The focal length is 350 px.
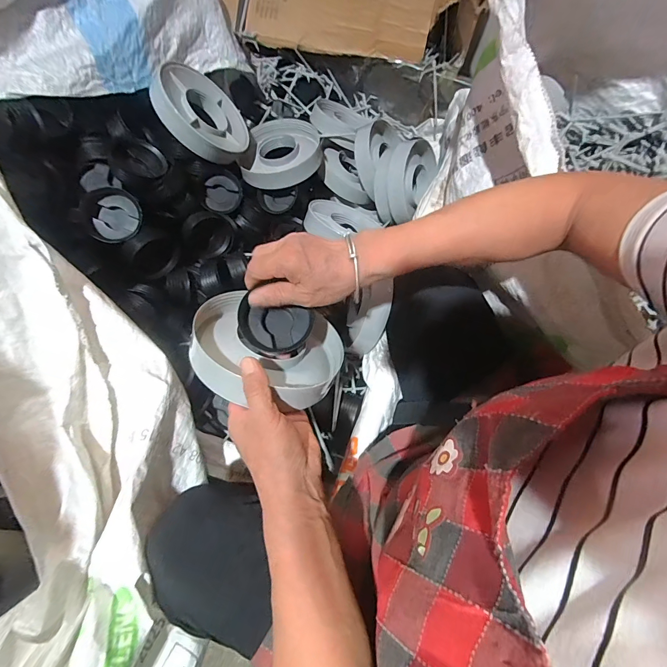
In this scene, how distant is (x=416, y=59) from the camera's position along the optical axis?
0.790 metres

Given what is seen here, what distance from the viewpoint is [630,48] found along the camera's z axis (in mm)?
519

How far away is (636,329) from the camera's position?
33.1 centimetres

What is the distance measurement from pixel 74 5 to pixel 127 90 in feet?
0.399

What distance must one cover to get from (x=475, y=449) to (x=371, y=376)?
0.308 metres

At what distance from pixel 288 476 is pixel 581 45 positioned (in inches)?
28.58

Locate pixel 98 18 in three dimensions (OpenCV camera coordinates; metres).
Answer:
(-0.344, -0.462, 0.520)

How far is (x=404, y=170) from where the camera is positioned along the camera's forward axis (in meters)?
0.655

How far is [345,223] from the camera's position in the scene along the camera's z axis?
2.130 ft

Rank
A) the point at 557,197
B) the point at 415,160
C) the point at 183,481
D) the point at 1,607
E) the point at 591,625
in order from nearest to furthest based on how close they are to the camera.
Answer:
the point at 591,625 < the point at 557,197 < the point at 183,481 < the point at 1,607 < the point at 415,160

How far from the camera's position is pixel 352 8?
0.782 meters

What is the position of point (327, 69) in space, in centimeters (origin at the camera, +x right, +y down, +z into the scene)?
(-1.5, -61.8, 82.8)

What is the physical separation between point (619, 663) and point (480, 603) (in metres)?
0.061

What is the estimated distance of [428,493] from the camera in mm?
258

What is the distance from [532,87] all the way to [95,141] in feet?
1.942

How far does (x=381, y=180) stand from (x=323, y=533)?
626mm

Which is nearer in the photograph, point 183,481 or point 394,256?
point 394,256

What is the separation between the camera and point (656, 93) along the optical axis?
541 mm

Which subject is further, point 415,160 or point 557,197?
point 415,160

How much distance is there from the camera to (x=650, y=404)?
19.1cm

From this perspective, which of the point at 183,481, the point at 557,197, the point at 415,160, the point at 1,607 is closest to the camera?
the point at 557,197

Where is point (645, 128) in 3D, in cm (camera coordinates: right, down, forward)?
(47.9, -31.4, 54.3)

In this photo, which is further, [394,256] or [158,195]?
[158,195]
